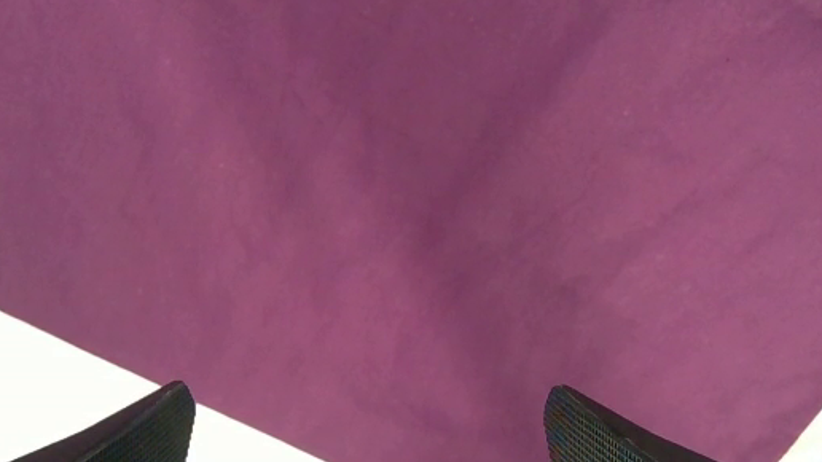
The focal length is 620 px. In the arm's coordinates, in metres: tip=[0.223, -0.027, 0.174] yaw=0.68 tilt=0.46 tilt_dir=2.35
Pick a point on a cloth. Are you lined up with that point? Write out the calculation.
Cloth: pixel (378, 182)
Going straight down, the gripper lands at: (387, 216)
Gap right in the picture ≈ -0.005 m
Gap up in the picture ≈ 0.017 m
Picture right, in the arm's axes = (cos(yaw), sin(yaw)) = (cos(0.68), sin(0.68)) = (0.778, 0.629)
Picture up, in the arm's axes = (-sin(yaw), cos(yaw)) = (-0.629, 0.778)
Move = gap right · picture right + gap up · picture up = -0.005 · (0.778, 0.629) + 0.017 · (-0.629, 0.778) = (-0.015, 0.010) m
Goal = tip + move = (0.223, -0.027) + (-0.015, 0.010) = (0.208, -0.017) m
Distance to move = √((-0.015)² + 0.010²) = 0.018 m
Lined up (within 0.02 m)? 0.018 < 0.02, so yes
